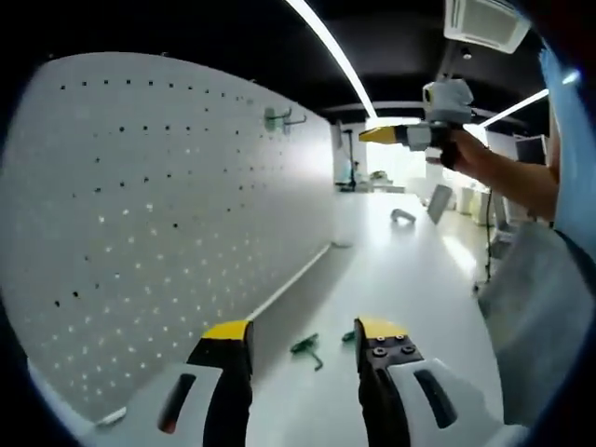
[INFO] larger camera distance the upright pegboard near 168,206 or the point at 239,146: the point at 239,146
[INFO] larger camera distance the point at 142,201 or the point at 446,174: the point at 446,174
[INFO] larger camera distance the point at 399,166 or the point at 247,274: the point at 399,166
